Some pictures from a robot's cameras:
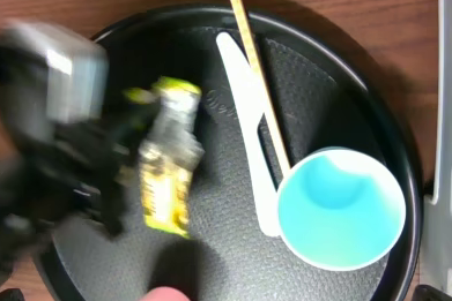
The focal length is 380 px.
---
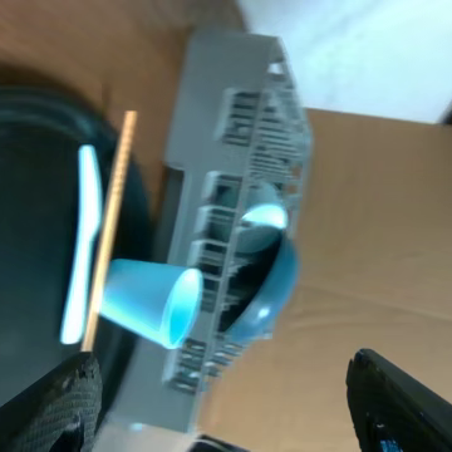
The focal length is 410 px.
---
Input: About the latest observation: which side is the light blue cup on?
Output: left
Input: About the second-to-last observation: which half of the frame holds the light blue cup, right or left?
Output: right
